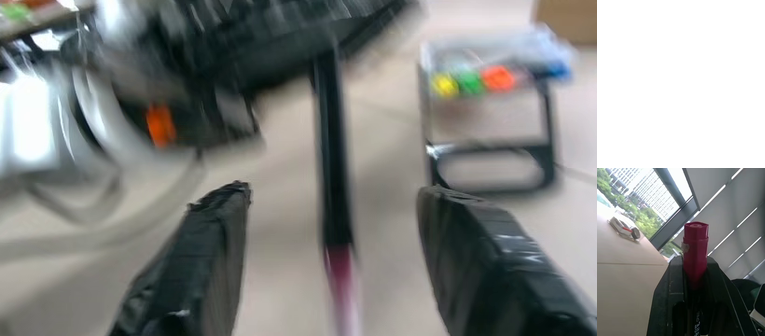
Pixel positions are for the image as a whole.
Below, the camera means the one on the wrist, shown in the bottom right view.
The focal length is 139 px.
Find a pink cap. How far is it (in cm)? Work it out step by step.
Location: (695, 249)
Opposite edges: (692, 287), (696, 222)
Apparent size = sqrt((696 - 692)^2 + (287 - 222)^2) = 65 px
True size: about 3.4 cm
Depth = focal length * true size / apparent size = 139 * 3.4 / 65 = 7.3 cm
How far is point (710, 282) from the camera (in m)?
0.065
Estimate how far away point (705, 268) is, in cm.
7.1
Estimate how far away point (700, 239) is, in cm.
6.5
